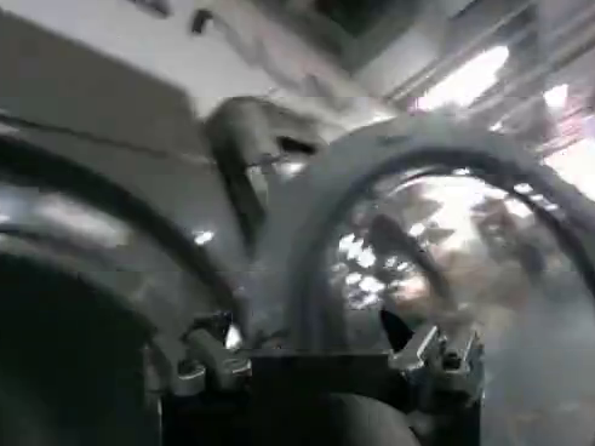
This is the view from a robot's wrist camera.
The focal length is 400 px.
Between the spot at pixel (13, 95) and the spot at pixel (149, 153), which is nearer the lens?
Answer:
Between the spot at pixel (149, 153) and the spot at pixel (13, 95), the one that comes first in depth is the spot at pixel (13, 95).
The spot at pixel (125, 106) and the spot at pixel (85, 147): which is further from the camera?
Answer:
Out of the spot at pixel (125, 106) and the spot at pixel (85, 147), the one further from the camera is the spot at pixel (125, 106).
Please report the distance between the lens and the spot at pixel (10, 130). (in m)
Answer:
The range from the camera to the spot at pixel (10, 130) is 0.376 m.
Which is nearer in depth, the spot at pixel (38, 72) or the spot at pixel (149, 154)?
Answer:
Between the spot at pixel (38, 72) and the spot at pixel (149, 154), the one more in the foreground is the spot at pixel (38, 72).
